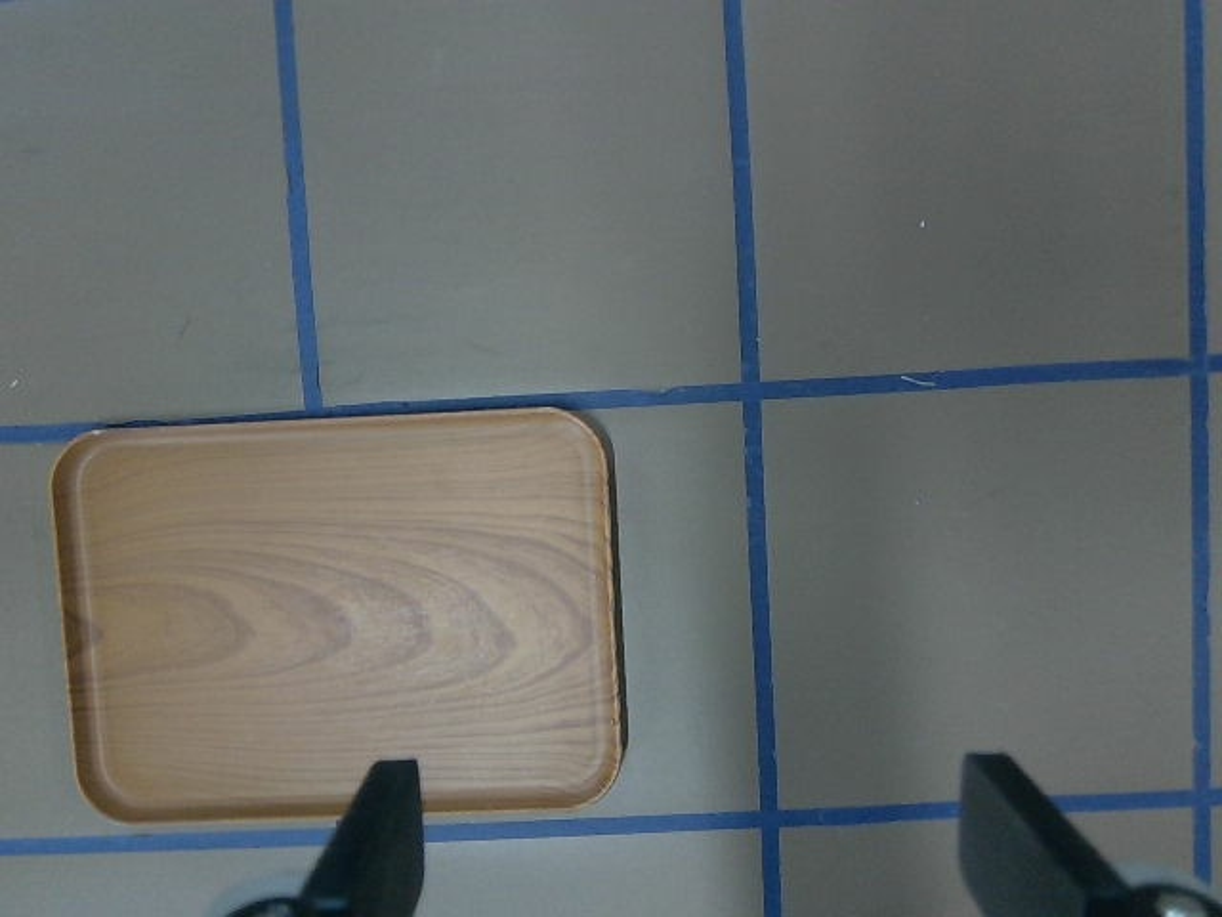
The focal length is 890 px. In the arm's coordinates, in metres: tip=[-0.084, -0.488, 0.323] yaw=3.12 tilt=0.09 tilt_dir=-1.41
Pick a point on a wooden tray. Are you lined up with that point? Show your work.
Wooden tray: pixel (302, 600)
Where the gripper would land: (654, 551)
Error right in the picture ≈ -0.201 m
Error up in the picture ≈ -0.024 m
Picture right, in the arm's axes = (cos(yaw), sin(yaw)) = (cos(3.12), sin(3.12)) = (-1.000, 0.022)
Picture up, in the arm's axes = (-sin(yaw), cos(yaw)) = (-0.022, -1.000)
Move = error right × picture right + error up × picture up = -0.201 × (-1.000, 0.022) + (-0.024) × (-0.022, -1.000) = (0.202, 0.020) m
New position = tip + move = (-0.084, -0.488) + (0.202, 0.020) = (0.118, -0.468) m
Distance to move = √(0.202² + 0.020²) = 0.203 m
Lined up (within 0.02 m)? 0.203 ≥ 0.02, so no
